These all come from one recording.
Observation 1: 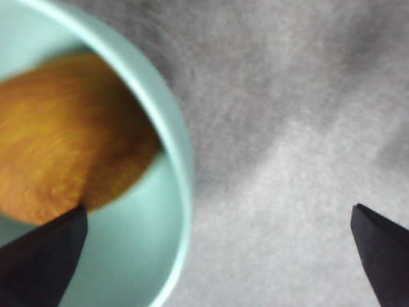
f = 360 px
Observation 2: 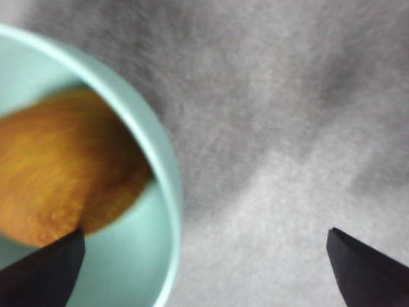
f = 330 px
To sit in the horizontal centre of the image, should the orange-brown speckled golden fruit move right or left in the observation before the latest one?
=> Right.
